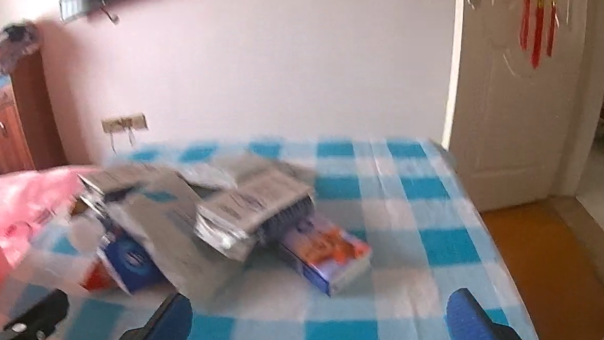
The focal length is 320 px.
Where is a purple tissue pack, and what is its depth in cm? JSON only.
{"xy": [325, 254], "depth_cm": 26.5}
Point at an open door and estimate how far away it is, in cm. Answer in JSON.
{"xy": [516, 61], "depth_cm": 94.7}
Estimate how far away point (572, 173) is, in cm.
136.0
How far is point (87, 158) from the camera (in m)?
1.683
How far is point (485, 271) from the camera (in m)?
0.274
